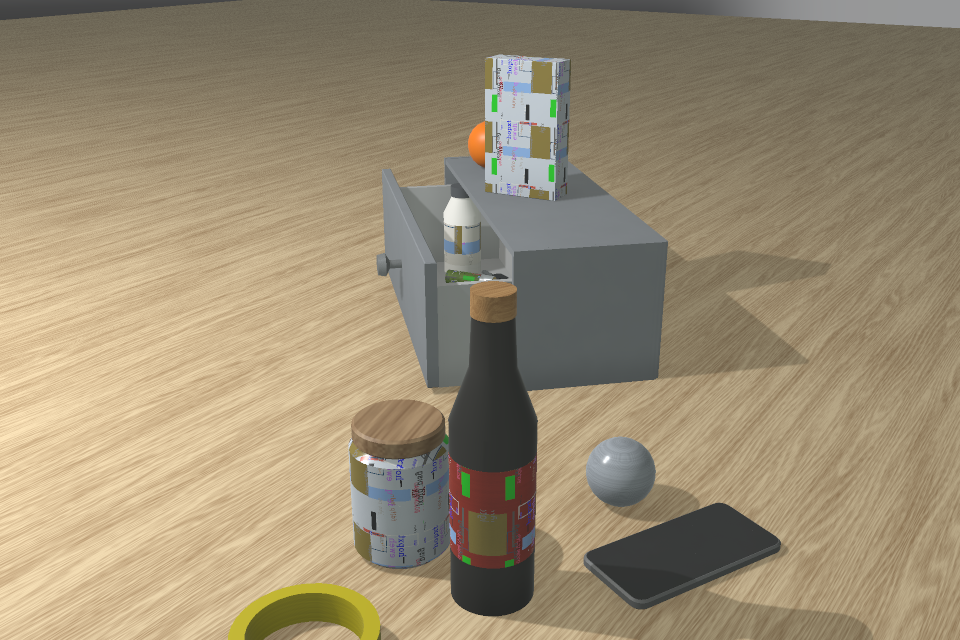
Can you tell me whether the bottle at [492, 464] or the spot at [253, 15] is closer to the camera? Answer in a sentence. Weighing the bottle at [492, 464] against the spot at [253, 15] for camera distance, the nearer is the bottle at [492, 464].
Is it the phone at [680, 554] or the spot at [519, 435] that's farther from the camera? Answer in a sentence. Of the phone at [680, 554] and the spot at [519, 435], the camera is farther from the phone at [680, 554].
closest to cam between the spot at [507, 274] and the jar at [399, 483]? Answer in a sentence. Depth-wise, of the spot at [507, 274] and the jar at [399, 483], the nearer is the jar at [399, 483].
